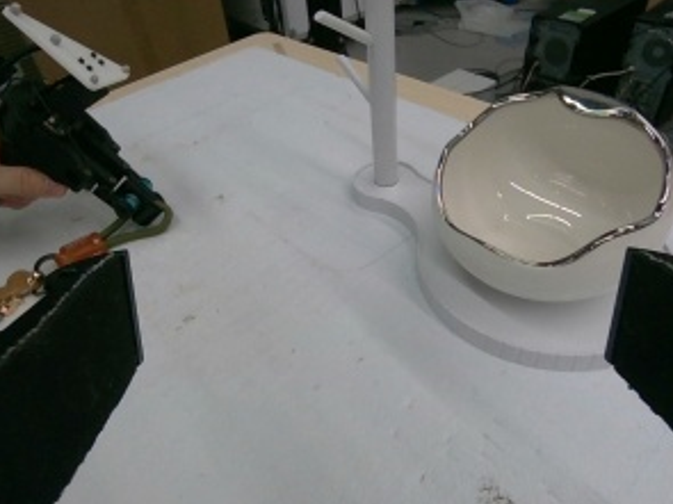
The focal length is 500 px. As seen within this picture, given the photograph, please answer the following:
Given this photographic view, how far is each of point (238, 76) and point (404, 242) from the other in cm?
40.8

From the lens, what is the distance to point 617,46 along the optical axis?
65.53 inches

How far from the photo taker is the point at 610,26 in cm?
158.6

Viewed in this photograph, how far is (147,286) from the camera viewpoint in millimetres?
378

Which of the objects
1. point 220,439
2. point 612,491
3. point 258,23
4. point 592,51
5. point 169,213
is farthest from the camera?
point 258,23

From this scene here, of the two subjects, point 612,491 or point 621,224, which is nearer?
point 612,491

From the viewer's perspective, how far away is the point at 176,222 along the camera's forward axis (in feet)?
1.428

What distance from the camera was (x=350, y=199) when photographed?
1.427 ft

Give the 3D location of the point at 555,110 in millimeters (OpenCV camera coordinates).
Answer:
(136, -88, 312)

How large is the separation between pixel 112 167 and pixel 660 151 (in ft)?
1.250

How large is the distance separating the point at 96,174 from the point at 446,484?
0.337 meters

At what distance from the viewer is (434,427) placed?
0.903 ft

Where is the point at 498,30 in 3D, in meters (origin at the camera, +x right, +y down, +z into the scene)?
(0.818, -1.122, 2.522)

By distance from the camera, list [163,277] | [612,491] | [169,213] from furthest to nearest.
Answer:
1. [169,213]
2. [163,277]
3. [612,491]

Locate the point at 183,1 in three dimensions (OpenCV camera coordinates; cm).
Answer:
(-55.4, -90.9, 175.9)

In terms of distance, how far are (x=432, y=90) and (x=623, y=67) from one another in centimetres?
133.0

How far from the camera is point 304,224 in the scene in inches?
16.39

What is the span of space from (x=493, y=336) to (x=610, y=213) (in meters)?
0.102

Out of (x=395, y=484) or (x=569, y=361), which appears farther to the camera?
(x=569, y=361)

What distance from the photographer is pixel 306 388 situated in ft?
0.982

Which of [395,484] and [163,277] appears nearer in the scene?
[395,484]

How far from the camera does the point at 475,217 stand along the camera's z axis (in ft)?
1.047

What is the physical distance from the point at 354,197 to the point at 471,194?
0.437 feet
